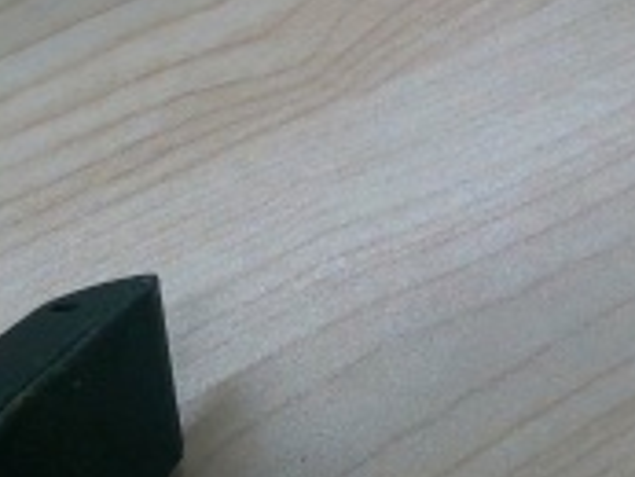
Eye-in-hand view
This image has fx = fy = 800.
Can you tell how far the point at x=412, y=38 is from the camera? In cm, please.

Around 12.1 cm

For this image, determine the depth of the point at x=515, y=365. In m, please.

Around 0.093 m

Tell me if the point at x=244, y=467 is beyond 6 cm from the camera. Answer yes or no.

Yes

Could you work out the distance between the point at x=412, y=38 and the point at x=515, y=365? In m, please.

Around 0.054 m

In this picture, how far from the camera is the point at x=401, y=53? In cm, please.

Around 12.0 cm

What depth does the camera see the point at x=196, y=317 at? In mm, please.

Around 102 mm

